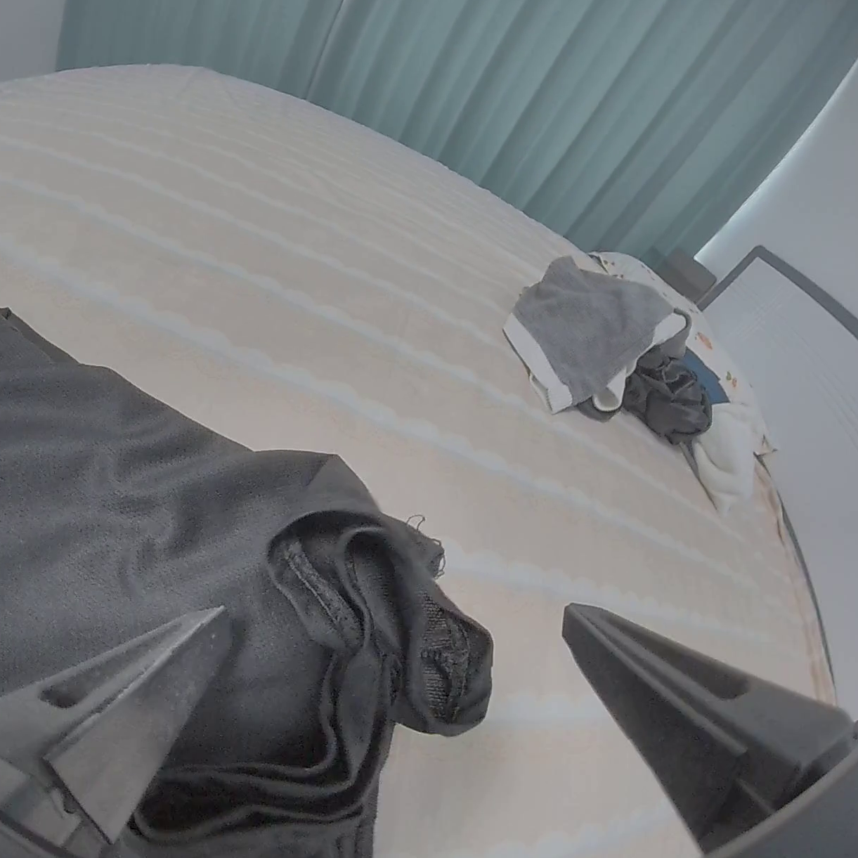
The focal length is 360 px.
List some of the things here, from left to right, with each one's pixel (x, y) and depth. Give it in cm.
gray cloth: [589, 327]; 33.8 cm
dark crumpled clothing: [662, 390]; 38.1 cm

